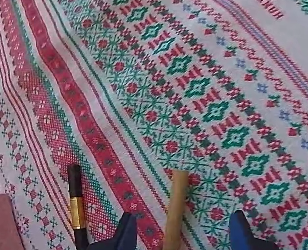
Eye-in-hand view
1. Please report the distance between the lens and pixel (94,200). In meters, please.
0.162 meters.
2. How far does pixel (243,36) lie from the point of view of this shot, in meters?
0.148 meters.
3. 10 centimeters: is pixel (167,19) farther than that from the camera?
Yes.
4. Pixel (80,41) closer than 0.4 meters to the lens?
Yes.
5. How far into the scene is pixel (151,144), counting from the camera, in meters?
0.155 meters.
